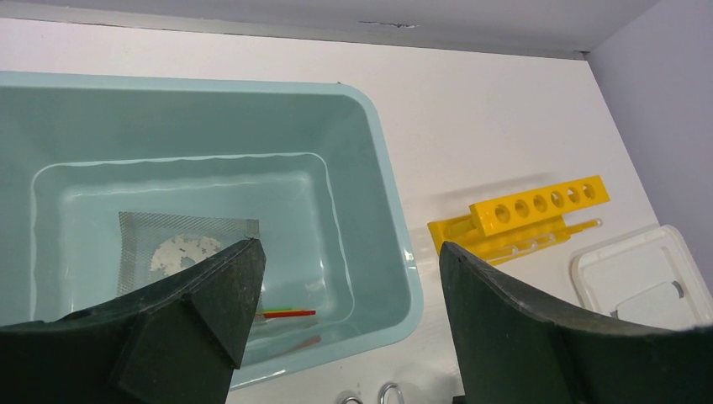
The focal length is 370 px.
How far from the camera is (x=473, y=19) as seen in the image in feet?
1.97

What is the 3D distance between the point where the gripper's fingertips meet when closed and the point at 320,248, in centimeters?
26.6

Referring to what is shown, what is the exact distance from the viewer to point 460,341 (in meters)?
0.12

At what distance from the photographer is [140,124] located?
0.29 m

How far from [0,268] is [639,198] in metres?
0.87

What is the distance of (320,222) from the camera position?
0.41 m

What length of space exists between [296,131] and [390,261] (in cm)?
15.3

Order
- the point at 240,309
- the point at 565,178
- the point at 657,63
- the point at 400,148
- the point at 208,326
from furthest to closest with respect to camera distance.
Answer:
the point at 657,63 → the point at 565,178 → the point at 400,148 → the point at 240,309 → the point at 208,326

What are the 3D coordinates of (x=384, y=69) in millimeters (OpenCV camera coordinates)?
(34, -200, 532)

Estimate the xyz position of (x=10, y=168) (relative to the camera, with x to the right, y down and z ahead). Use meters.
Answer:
(-0.259, -0.028, 0.266)

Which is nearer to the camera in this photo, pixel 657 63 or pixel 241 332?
pixel 241 332

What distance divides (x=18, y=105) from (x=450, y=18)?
0.56m

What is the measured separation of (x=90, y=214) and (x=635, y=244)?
2.542 feet

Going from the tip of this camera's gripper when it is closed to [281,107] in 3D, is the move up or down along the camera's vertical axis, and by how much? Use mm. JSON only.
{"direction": "up", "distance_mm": 99}

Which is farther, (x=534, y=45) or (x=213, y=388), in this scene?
(x=534, y=45)

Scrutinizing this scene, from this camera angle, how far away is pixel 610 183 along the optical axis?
649 millimetres

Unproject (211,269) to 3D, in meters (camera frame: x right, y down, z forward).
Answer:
(-0.044, 0.018, 0.106)

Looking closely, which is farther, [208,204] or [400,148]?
[400,148]

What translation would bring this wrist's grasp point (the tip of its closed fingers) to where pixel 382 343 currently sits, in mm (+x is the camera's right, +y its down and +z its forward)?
(20, 81, 109)

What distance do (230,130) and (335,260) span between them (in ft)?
0.56

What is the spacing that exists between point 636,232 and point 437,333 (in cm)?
45.3

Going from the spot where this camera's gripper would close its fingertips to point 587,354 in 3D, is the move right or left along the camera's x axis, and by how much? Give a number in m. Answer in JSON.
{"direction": "right", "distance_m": 0.036}

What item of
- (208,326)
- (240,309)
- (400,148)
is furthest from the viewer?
(400,148)

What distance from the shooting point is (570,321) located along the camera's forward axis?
0.07 meters

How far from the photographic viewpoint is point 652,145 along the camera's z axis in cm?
70.7

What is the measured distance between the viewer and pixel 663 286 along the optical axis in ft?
2.01

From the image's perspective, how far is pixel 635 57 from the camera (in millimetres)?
717
